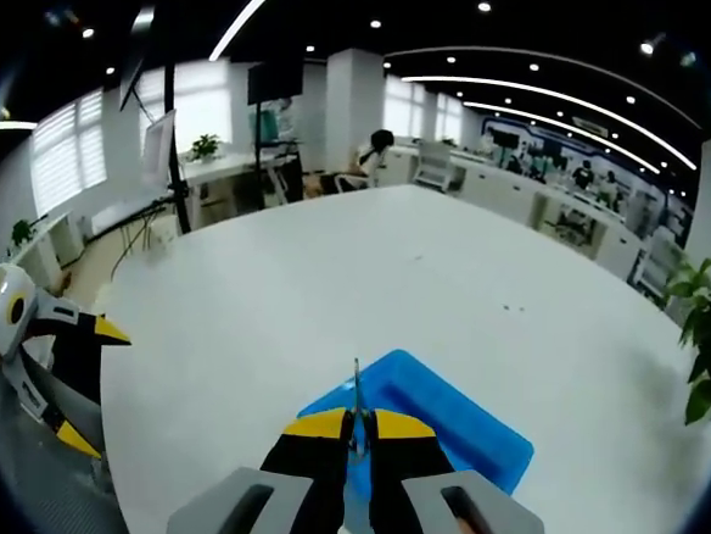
shallower of the spot at pixel (486,106) and the container located at (458,434): container located at (458,434)
the spot at pixel (375,111) to the container located at (458,434) straight line (metres): 4.72
depth of the spot at pixel (217,155) (metres): 2.77
the spot at pixel (217,155) ↔ the spot at pixel (431,145) distance (metres): 2.65
the spot at pixel (431,145) vs the spot at pixel (375,111) closest: spot at pixel (431,145)
